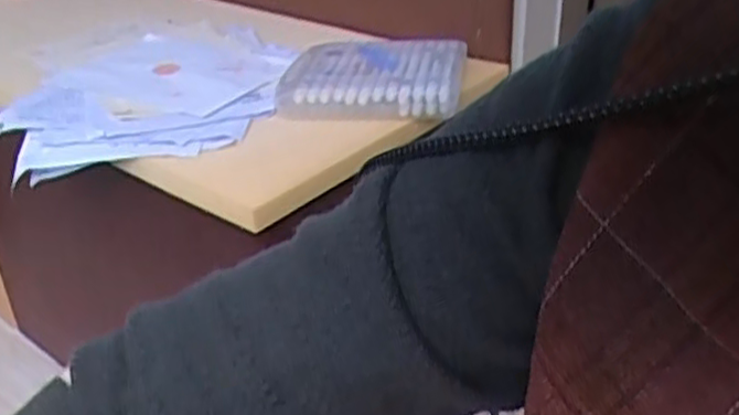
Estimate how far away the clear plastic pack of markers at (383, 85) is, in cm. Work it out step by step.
Opposite edges: (279, 79), (461, 79)
True size ≈ 19.6 cm
Size in the image = 461 − 279 = 182 px
Focal length ≈ 760 px
Depth = focal length × true size ÷ size in the image = 760 × 19.6 ÷ 182 = 81.8 cm
